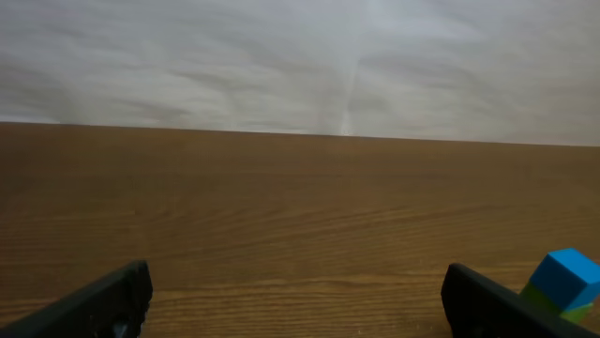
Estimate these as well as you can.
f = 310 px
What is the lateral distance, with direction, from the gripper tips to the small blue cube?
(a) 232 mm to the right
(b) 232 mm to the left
(a) 232 mm to the right

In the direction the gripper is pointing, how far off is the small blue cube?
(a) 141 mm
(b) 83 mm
(a) 141 mm

